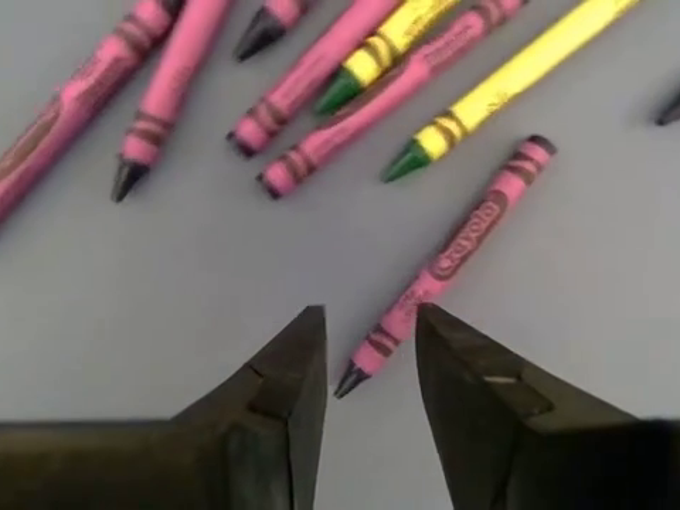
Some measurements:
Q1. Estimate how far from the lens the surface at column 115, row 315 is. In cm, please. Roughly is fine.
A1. 12 centimetres.

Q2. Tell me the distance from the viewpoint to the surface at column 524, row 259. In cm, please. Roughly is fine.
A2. 13 centimetres.

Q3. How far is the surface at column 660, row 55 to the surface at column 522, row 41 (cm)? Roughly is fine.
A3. 4 centimetres.

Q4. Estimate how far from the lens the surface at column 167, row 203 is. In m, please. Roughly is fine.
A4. 0.12 metres.

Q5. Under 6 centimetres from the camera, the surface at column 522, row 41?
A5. No.

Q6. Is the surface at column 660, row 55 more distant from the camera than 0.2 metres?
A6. No.

